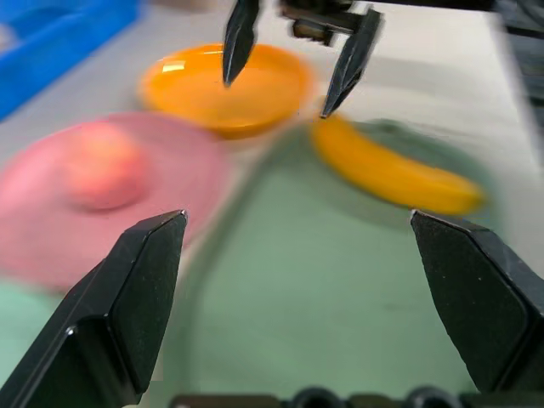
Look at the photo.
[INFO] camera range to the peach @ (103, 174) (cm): 28.0
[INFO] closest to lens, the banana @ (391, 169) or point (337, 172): banana @ (391, 169)
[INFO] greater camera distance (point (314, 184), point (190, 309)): point (314, 184)
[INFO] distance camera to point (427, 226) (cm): 9.1
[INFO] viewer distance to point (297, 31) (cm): 26.3
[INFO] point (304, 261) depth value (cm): 23.8
